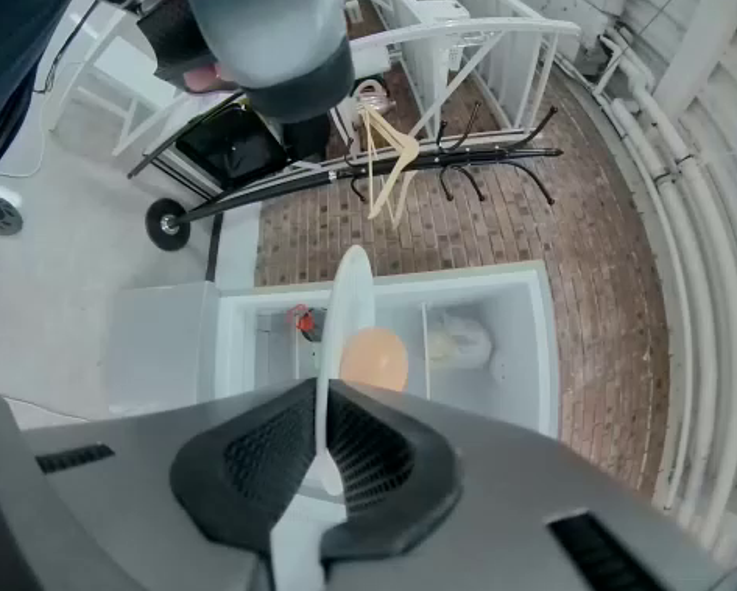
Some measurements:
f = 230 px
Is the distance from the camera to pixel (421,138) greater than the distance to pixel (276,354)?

Yes.

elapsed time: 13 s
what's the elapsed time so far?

13 s

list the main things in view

Gripper fingers, a long pale object, a white divided container, a peach rounded object, a black rack with hooks, hangers, brick flooring and white pipes.

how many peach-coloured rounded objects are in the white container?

Just one

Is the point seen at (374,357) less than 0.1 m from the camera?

No.

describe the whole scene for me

A gripper with black ridged fingers is holding a long pale object over an open white container with dividers. Behind it, a black coat rack with curved hooks lies across the view with light-coloured hangers on it. The floor is part brick and part pale grey, and white pipes run along the wall on the right.

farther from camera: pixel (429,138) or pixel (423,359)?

Pixel (429,138).

